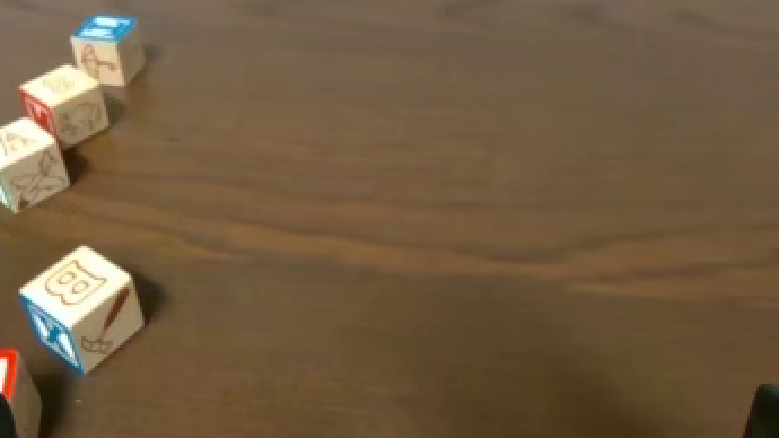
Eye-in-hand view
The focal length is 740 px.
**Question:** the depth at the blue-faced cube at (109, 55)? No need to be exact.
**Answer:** about 41 cm

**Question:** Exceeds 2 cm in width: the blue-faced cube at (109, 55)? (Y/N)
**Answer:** Y

